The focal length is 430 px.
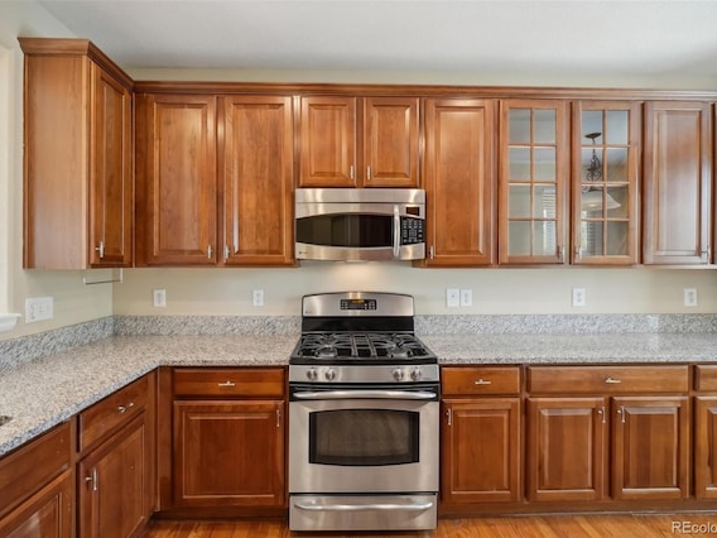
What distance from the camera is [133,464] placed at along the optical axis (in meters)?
1.94

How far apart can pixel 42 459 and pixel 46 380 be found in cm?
48

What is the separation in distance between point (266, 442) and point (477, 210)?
1745 mm

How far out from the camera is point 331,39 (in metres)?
2.43

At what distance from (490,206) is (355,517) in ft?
6.05

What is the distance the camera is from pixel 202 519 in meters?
2.30

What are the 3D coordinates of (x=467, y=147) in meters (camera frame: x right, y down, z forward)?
(0.65, -0.72, 2.58)

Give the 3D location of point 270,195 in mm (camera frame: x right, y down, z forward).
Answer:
(-516, -433, 2523)

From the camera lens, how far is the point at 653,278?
9.78 feet

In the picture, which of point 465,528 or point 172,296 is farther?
point 172,296

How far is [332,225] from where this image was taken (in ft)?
8.24

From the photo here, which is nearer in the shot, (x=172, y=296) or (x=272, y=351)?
(x=272, y=351)

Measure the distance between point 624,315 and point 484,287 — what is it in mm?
961

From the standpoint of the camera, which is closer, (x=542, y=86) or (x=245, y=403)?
(x=245, y=403)

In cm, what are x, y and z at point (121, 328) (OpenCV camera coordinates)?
(-154, 39, 277)

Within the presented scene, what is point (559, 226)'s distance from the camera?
2604 millimetres

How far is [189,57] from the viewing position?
2.63 m

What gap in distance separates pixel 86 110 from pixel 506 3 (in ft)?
6.77

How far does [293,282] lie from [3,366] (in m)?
1.54

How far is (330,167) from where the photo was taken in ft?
8.35

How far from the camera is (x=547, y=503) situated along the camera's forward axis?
2342mm
